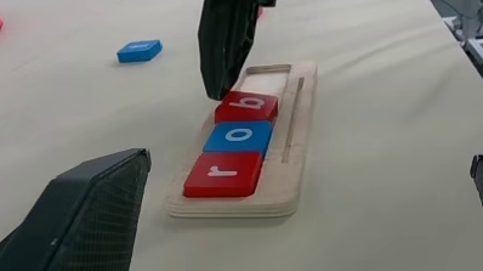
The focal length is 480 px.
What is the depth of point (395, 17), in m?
0.450
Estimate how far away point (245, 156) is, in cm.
23.0
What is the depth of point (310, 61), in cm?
33.8
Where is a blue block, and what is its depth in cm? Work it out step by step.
Pixel: (140, 51)
Endpoints: (116, 54), (161, 49)
Span in the image = sqrt((161 - 116)**2 + (54 - 49)**2) = 45 px
Physical span ~ 4.0 cm
Depth = focal length * physical span / span in the image = 480 * 4.0 / 45 = 42.7 cm
